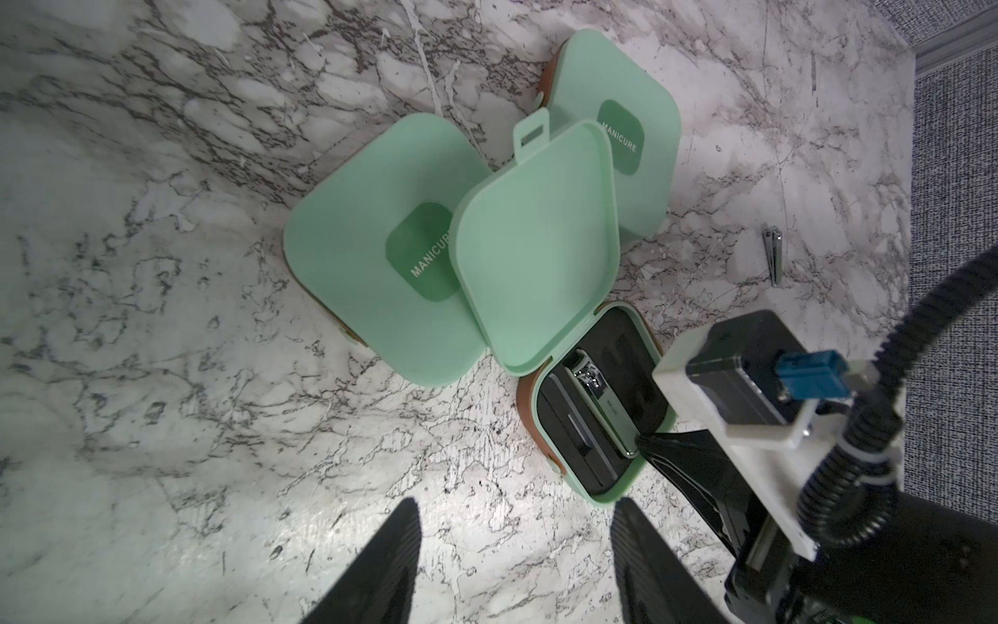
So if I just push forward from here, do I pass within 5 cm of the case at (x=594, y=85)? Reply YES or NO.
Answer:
NO.
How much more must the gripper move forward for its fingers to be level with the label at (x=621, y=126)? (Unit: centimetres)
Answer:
Approximately 19.3 cm.
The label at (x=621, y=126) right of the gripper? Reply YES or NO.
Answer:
YES.
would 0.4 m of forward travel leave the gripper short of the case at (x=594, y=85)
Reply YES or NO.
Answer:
NO.
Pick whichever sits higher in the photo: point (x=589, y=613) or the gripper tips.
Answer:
The gripper tips.
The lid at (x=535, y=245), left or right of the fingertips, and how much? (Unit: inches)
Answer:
0.6 in right.
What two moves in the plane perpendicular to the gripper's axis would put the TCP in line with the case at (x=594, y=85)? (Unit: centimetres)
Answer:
5.4 cm right and 11.1 cm up.
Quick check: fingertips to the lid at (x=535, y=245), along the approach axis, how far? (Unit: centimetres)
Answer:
Approximately 11.2 cm.
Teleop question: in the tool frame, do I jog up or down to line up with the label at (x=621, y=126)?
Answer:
Up.
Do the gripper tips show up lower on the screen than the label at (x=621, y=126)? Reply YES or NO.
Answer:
YES.
